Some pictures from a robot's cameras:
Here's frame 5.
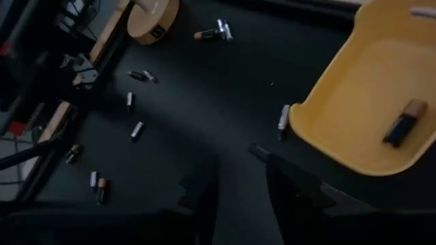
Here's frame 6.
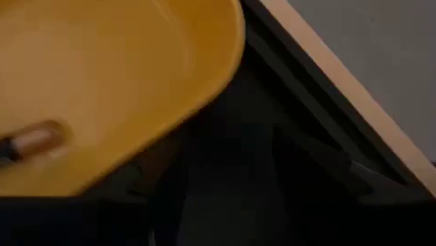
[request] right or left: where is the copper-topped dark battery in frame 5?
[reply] Right
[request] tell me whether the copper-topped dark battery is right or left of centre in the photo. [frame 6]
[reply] Left
